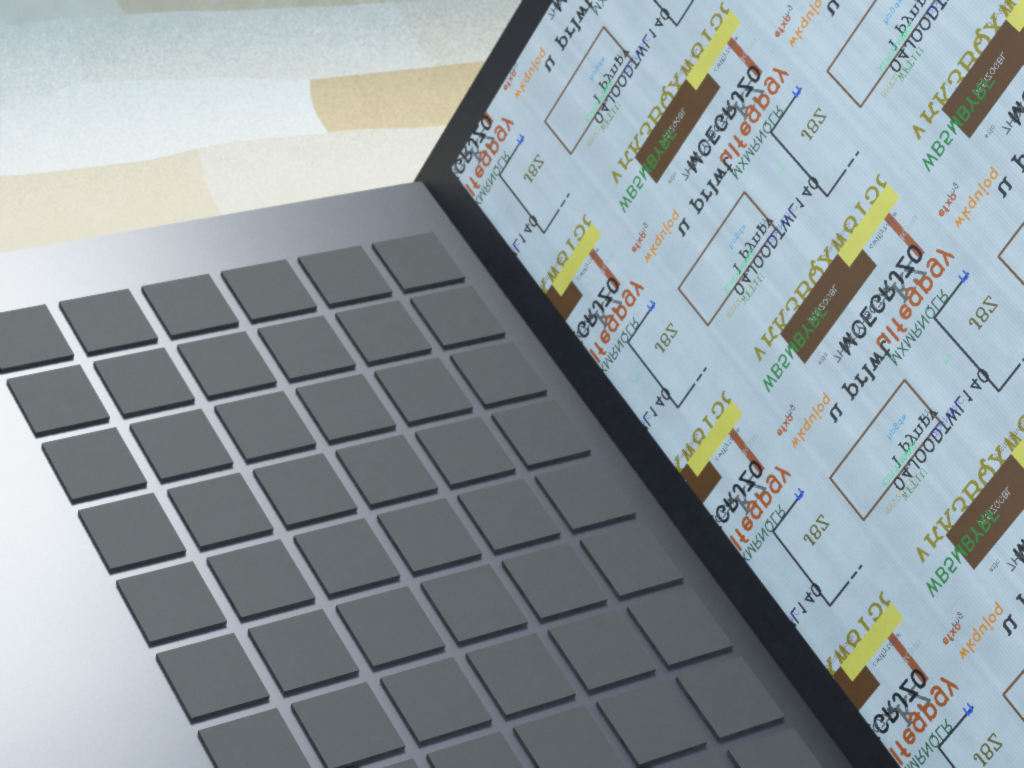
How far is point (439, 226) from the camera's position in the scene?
56.4 centimetres

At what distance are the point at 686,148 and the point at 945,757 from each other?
0.457ft

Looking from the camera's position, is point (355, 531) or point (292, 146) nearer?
point (355, 531)

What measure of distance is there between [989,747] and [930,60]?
13.1 centimetres

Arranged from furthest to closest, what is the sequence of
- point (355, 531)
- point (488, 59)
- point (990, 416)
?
point (488, 59) → point (355, 531) → point (990, 416)

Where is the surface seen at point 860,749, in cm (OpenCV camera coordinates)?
(6.8, 7.1, 47.1)

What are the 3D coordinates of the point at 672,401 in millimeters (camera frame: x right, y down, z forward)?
(34, 4, 511)

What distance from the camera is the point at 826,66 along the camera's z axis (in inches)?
19.08

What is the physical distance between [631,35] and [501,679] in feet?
0.483

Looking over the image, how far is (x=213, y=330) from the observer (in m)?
0.520

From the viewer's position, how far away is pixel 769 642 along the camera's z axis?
1.606ft

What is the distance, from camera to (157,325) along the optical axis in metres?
0.517

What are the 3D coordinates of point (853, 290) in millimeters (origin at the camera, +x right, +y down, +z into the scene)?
(67, -18, 477)

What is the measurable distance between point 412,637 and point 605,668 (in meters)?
0.039

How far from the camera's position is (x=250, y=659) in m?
0.457

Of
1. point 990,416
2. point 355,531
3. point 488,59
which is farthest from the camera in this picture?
point 488,59

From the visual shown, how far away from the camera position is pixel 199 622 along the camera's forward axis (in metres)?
0.459

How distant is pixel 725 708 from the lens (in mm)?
475

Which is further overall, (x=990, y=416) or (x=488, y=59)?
(x=488, y=59)

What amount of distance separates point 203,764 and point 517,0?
289 mm

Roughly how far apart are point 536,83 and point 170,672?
0.557ft

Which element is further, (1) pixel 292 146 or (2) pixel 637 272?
(1) pixel 292 146

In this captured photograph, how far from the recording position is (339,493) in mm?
492
